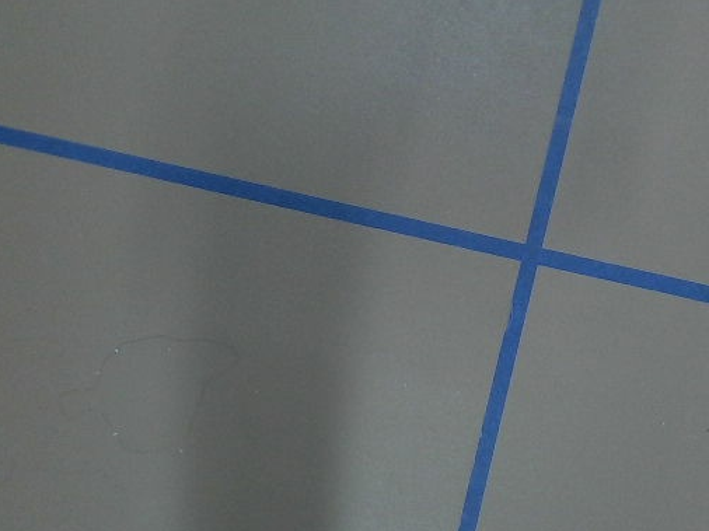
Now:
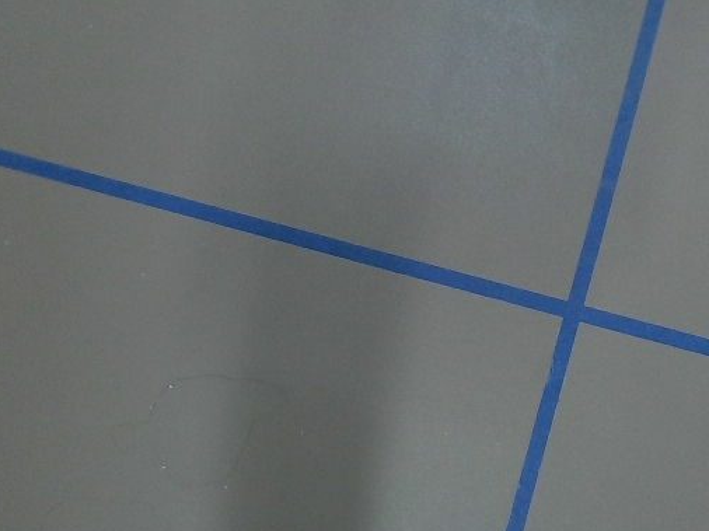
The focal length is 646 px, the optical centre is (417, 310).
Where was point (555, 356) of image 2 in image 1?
[514, 301]
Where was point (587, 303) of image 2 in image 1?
[545, 245]
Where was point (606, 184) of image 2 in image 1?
[561, 120]
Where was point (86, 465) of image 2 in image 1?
[35, 435]
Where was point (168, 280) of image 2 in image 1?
[108, 239]
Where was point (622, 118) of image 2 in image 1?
[576, 50]
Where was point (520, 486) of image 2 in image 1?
[483, 435]
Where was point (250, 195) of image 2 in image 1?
[189, 145]
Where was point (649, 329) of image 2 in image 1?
[609, 270]
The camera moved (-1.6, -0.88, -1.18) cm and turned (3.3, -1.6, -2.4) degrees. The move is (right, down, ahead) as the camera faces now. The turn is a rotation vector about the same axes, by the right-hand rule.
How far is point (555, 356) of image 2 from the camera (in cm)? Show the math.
Same point in image 1: (514, 301)
Lens distortion: small
Without the rotation = (514, 301) rotated by (-3.3, 1.6, 2.4) degrees = (532, 343)
Shift in x = 532 - 555 = -23 px
Pixels from centre = 532 - 417 = 115 px
Depth = (focal length · move right - pixels from centre · move ahead) / shift = (646 · (-1.6) - 115 · (-1.18)) / (-23) = (-1033.6 - (-135.7)) / (-23) = -897.9 / (-23) = 39.0 cm
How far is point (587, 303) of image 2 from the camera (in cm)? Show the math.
Same point in image 1: (545, 245)
Lens distortion: small
Without the rotation = (545, 245) rotated by (-3.3, 1.6, 2.4) degrees = (565, 288)
Shift in x = 565 - 587 = -22 px
Pixels from centre = 565 - 417 = 148 px
Depth = (focal length · move right - pixels from centre · move ahead) / shift = (646 · (-1.6) - 148 · (-1.18)) / (-22) = (-1033.6 - (-174.64)) / (-22) = -858.96 / (-22) = 39.0 cm
